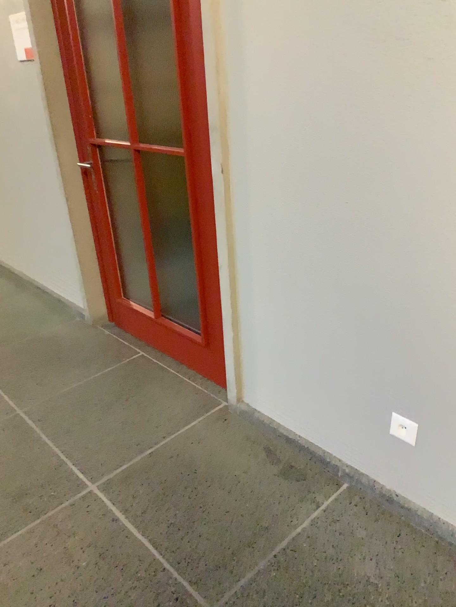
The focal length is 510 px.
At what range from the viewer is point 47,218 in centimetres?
317

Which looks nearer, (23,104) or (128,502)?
(128,502)

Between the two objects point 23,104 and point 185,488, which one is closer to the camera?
point 185,488

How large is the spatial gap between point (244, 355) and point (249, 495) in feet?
1.79

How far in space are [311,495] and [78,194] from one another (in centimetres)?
195

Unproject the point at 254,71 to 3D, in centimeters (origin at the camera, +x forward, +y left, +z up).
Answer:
(157, -8, 70)

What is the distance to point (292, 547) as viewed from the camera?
1.62m

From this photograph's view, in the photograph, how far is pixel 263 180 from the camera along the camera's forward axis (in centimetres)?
170

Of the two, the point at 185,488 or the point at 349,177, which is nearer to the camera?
the point at 349,177

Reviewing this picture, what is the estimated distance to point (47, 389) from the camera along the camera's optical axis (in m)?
2.51

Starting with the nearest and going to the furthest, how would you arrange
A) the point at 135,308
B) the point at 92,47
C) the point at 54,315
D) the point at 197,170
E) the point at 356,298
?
the point at 356,298 → the point at 197,170 → the point at 92,47 → the point at 135,308 → the point at 54,315

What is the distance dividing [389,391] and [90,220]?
6.30ft

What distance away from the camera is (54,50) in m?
2.44

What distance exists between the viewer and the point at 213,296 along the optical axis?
2221 millimetres

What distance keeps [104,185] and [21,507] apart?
5.53 ft

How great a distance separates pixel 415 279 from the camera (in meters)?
1.39

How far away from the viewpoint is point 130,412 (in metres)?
2.31

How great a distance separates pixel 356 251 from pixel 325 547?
944 millimetres

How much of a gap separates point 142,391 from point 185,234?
139 centimetres

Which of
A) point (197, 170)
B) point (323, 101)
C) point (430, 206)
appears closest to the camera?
point (430, 206)

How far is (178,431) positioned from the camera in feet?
7.11

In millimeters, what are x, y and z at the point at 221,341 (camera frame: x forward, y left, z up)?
(2260, 27, -200)

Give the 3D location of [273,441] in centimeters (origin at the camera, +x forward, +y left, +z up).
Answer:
(206, -19, -59)
